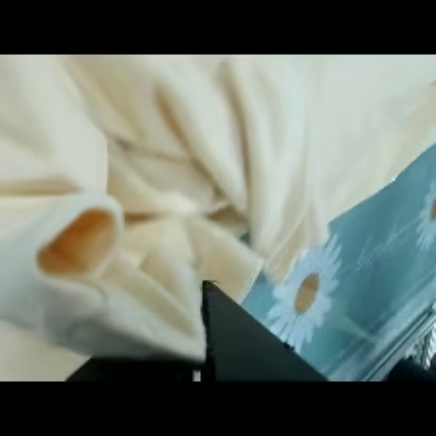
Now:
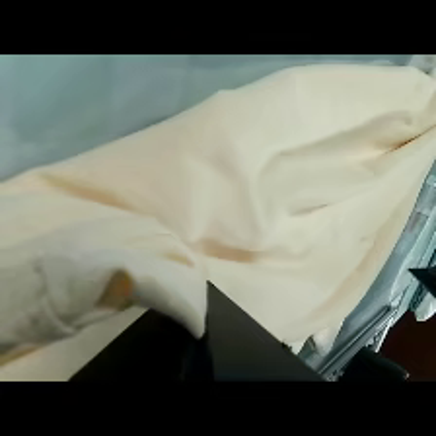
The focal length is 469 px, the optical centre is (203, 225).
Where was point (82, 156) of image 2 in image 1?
out of view
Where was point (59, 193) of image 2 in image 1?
out of view
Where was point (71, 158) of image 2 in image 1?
out of view
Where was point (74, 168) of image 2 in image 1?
out of view
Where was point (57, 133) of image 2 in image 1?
out of view
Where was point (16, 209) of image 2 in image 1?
out of view
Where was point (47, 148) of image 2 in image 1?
out of view
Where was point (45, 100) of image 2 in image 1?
out of view
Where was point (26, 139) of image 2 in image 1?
out of view
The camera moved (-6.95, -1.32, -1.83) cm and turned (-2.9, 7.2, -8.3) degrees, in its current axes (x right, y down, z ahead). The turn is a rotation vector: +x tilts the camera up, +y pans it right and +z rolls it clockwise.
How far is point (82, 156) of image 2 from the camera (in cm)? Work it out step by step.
Match in image 1: out of view, so can't triangulate
Depth by eye ≈ 18.4 cm
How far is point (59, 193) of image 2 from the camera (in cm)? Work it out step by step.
Match in image 1: out of view, so can't triangulate
Depth by eye ≈ 17.9 cm
